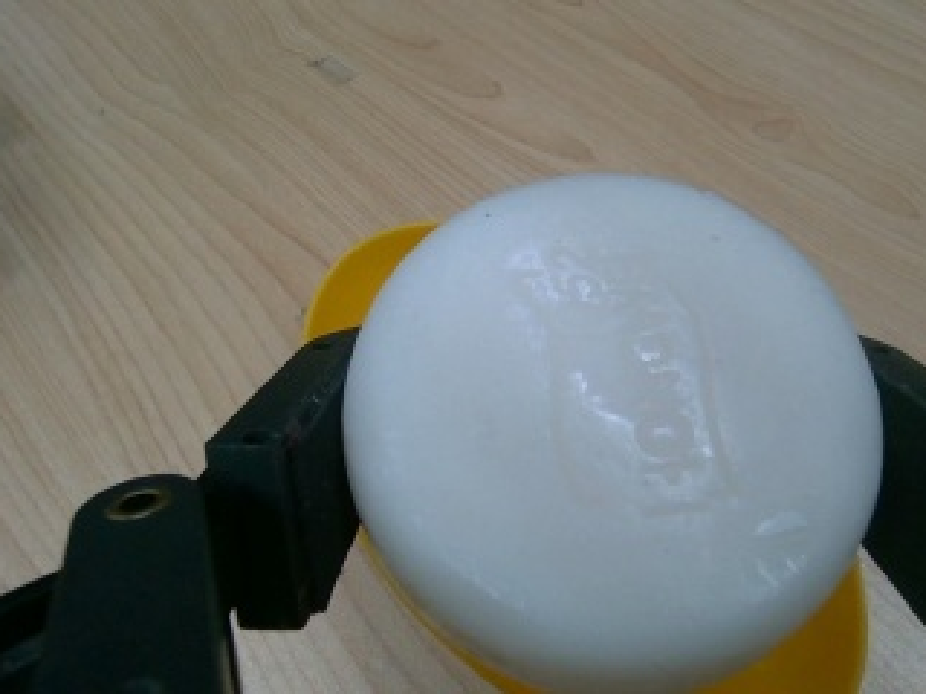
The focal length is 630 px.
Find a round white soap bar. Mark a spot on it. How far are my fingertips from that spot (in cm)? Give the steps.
Where the fingertips would meet: at (589, 395), depth ≈ 11.2 cm
Round white soap bar: at (614, 426), depth ≈ 7.0 cm
Forward = object depth - fingertip depth = 7.0 - 11.2 = -4.2 cm
Right of the fingertips ≈ 0.0 cm
Down from the fingertips ≈ 0.0 cm
Total distance = sqrt(forward^2 + right^2 + down^2) = sqrt((-4.2)^2 + 0.0^2 + 0.0^2) = 4.2 cm
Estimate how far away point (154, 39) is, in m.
0.273
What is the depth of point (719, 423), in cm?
7.1
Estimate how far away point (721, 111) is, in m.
0.236
